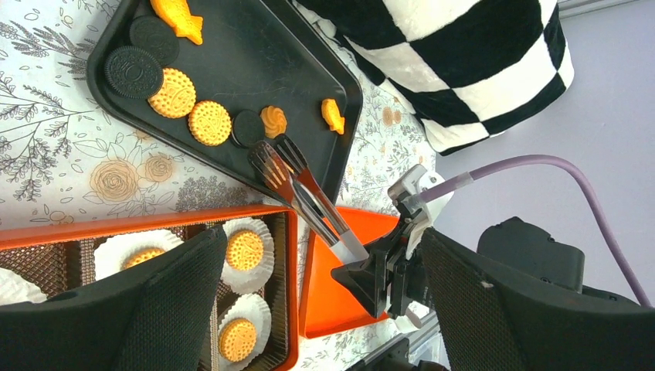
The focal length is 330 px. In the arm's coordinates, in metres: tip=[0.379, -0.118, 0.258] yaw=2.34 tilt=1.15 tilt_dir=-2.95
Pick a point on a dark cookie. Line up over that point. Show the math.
Dark cookie: at (133, 69)
Going straight down, the gripper lands at: (121, 207)
Gap right in the image ≈ 0.000 m
Gap up in the image ≈ 0.124 m
Image right, in the arm's axes = (cos(yaw), sin(yaw)) = (cos(2.34), sin(2.34)) = (-0.696, 0.718)
Image up, in the arm's axes = (-sin(yaw), cos(yaw)) = (-0.718, -0.696)
Move = gap right * image right + gap up * image up = 0.000 * (-0.696, 0.718) + 0.124 * (-0.718, -0.696) = (-0.089, -0.086) m
New position = tip + move = (0.379, -0.118) + (-0.089, -0.086) = (0.290, -0.204) m
Distance to move = sqrt((-0.089)^2 + (-0.086)^2) = 0.124 m
Lined up to begin with (within 0.02 m)? 0.124 >= 0.02, so no
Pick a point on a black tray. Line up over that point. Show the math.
Black tray: at (263, 63)
Going straight down, the gripper lands at: (121, 207)
Gap right in the image ≈ 0.158 m
Gap up in the image ≈ 0.177 m
Image right, in the arm's axes = (cos(yaw), sin(yaw)) = (cos(2.34), sin(2.34)) = (-0.696, 0.718)
Image up, in the arm's axes = (-sin(yaw), cos(yaw)) = (-0.718, -0.696)
Move = gap right * image right + gap up * image up = 0.158 * (-0.696, 0.718) + 0.177 * (-0.718, -0.696) = (-0.237, -0.010) m
New position = tip + move = (0.379, -0.118) + (-0.237, -0.010) = (0.142, -0.128) m
Distance to move = sqrt((-0.237)^2 + (-0.010)^2) = 0.237 m
Lined up to begin with (within 0.02 m)? 0.237 >= 0.02, so no
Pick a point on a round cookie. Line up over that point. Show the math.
Round cookie: at (171, 102)
Going straight down, the gripper lands at: (121, 207)
Gap right in the image ≈ 0.039 m
Gap up in the image ≈ 0.103 m
Image right, in the arm's axes = (cos(yaw), sin(yaw)) = (cos(2.34), sin(2.34)) = (-0.696, 0.718)
Image up, in the arm's axes = (-sin(yaw), cos(yaw)) = (-0.718, -0.696)
Move = gap right * image right + gap up * image up = 0.039 * (-0.696, 0.718) + 0.103 * (-0.718, -0.696) = (-0.101, -0.044) m
New position = tip + move = (0.379, -0.118) + (-0.101, -0.044) = (0.278, -0.162) m
Distance to move = sqrt((-0.101)^2 + (-0.044)^2) = 0.110 m
Lined up to begin with (within 0.02 m)? 0.110 >= 0.02, so no
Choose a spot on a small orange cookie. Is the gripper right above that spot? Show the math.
Small orange cookie: at (271, 115)
Going straight down, the gripper lands at: (121, 207)
Gap right in the image ≈ 0.166 m
Gap up in the image ≈ 0.111 m
Image right, in the arm's axes = (cos(yaw), sin(yaw)) = (cos(2.34), sin(2.34)) = (-0.696, 0.718)
Image up, in the arm's axes = (-sin(yaw), cos(yaw)) = (-0.718, -0.696)
Move = gap right * image right + gap up * image up = 0.166 * (-0.696, 0.718) + 0.111 * (-0.718, -0.696) = (-0.195, 0.042) m
New position = tip + move = (0.379, -0.118) + (-0.195, 0.042) = (0.184, -0.076) m
Distance to move = sqrt((-0.195)^2 + 0.042^2) = 0.199 m
Lined up (within 0.02 m)? 0.199 >= 0.02, so no
